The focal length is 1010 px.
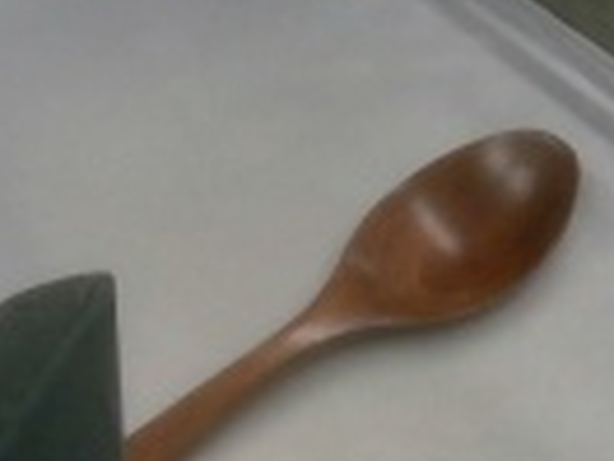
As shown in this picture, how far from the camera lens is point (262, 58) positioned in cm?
30.4

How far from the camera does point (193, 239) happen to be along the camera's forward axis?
0.266 m

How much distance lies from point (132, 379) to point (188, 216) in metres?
0.050

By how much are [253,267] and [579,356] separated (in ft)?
0.274

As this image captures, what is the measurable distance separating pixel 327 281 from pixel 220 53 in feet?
0.325

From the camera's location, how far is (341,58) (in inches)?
11.85

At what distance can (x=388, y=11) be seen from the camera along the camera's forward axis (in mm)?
312

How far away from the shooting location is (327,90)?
29.4 centimetres

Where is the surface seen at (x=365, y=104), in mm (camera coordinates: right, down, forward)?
(17, -35, 289)

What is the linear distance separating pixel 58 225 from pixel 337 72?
9.1 cm

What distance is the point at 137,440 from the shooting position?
0.735 ft

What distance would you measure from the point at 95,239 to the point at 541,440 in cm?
12.6

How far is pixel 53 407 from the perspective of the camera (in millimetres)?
79

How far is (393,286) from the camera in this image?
0.770 ft

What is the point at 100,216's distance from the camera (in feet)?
0.899

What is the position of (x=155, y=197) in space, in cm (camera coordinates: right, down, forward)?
(-4.1, -0.9, 27.6)

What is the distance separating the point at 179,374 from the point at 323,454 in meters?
0.041

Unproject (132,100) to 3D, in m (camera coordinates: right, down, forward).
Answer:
(-0.051, -0.038, 0.299)
